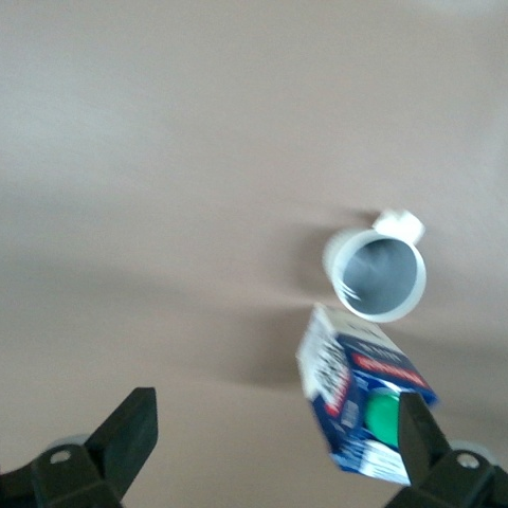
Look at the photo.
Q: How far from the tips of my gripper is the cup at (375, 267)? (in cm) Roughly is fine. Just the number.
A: 33
